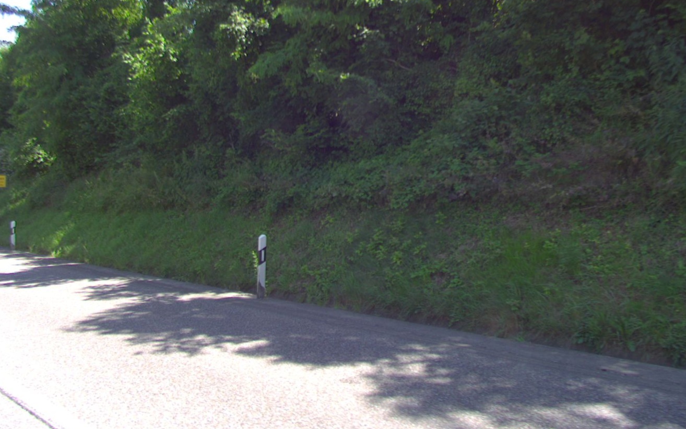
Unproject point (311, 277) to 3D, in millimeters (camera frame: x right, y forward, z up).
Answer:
(-551, 9105, -1074)

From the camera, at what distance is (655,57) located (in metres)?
8.22

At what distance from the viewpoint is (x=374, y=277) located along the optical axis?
8151mm

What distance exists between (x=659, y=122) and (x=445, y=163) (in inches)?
128

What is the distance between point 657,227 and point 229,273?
23.8 ft

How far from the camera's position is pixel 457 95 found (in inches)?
420

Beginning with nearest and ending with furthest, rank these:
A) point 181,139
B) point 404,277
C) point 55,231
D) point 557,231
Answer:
point 557,231 < point 404,277 < point 181,139 < point 55,231

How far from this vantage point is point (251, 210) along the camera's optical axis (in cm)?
1230

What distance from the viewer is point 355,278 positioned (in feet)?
27.4

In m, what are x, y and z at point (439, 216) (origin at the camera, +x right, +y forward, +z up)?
(1.53, 8.41, -0.02)

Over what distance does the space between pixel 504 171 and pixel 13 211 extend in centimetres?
2502

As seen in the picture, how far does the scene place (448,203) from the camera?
8592 mm

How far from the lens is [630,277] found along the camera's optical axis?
6050 millimetres

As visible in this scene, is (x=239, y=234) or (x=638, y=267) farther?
(x=239, y=234)

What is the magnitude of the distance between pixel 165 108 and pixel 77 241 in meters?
5.20

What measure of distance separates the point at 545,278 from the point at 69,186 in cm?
2087

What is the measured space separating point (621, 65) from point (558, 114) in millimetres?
1276

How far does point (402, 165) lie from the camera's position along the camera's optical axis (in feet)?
32.8

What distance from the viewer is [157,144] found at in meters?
18.9

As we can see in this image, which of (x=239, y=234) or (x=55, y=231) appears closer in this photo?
(x=239, y=234)

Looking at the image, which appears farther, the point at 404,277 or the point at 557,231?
the point at 404,277

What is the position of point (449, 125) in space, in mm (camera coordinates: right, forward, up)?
(2045, 10117, 1661)

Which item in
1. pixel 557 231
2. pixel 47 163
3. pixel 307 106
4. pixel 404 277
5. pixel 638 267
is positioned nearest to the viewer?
pixel 638 267
